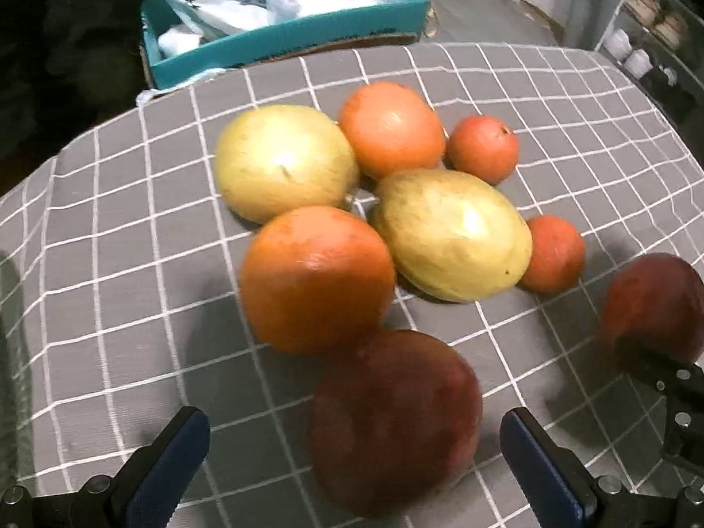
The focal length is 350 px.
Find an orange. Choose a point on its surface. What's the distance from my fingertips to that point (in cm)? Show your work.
Where the fingertips would meet: pixel (352, 399), depth ≈ 13.1 cm
Orange: pixel (318, 275), depth ≈ 12.5 cm
Forward = object depth - fingertip depth = 12.5 - 13.1 = -0.6 cm
Right of the fingertips ≈ -1.2 cm
Down from the fingertips ≈ -4.6 cm
Total distance = sqrt(forward^2 + right^2 + down^2) = sqrt((-0.6)^2 + (-1.2)^2 + (-4.6)^2) = 4.8 cm
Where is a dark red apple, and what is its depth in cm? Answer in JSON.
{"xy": [398, 405], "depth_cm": 10.6}
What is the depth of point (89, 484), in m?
0.060
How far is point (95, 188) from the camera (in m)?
0.181
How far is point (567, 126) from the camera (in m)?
0.240
